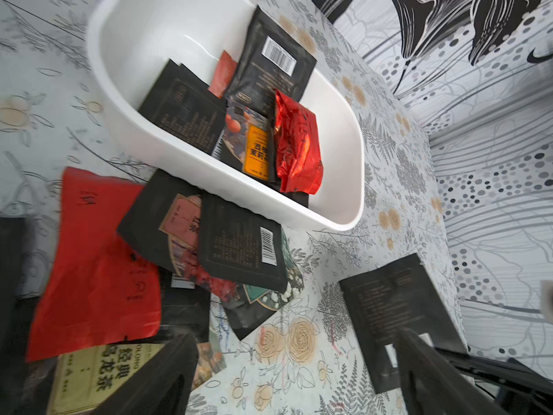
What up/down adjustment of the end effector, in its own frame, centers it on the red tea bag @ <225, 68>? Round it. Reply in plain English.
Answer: The TCP, moving up or down in the end effector's frame to center on the red tea bag @ <225, 68>, needs to go 10 centimeters up.
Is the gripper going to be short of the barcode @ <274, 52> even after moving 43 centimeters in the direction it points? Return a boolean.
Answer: False
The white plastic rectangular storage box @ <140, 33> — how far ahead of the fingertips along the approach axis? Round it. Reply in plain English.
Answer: In the gripper's forward direction, the gap from the tips to the white plastic rectangular storage box @ <140, 33> measures 15 centimeters.
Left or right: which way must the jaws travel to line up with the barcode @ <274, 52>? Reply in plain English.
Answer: In this image, the barcode @ <274, 52> sits on the gripper's left.
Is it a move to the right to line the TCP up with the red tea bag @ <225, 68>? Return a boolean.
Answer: False
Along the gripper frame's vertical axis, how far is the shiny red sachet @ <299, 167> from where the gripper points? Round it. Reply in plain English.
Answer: The TCP, moving up or down in the gripper frame to center on the shiny red sachet @ <299, 167>, needs to go 2 centimeters up.
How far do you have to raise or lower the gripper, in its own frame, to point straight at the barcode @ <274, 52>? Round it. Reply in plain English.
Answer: In the end effector's frame, the vertical correction needed to align with the barcode @ <274, 52> is 11 centimeters up.
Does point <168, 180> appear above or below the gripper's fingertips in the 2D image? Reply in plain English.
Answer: In the 2D image, point <168, 180> is above the gripper's fingertips.
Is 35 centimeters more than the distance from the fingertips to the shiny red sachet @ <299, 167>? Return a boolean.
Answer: True
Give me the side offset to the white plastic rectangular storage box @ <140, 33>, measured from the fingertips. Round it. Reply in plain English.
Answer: The lateral offset of the white plastic rectangular storage box @ <140, 33> from the gripper fingertips is 11 centimeters to the left.
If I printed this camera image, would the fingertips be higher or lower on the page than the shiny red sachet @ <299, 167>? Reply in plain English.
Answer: The fingertips are lower in the camera image.
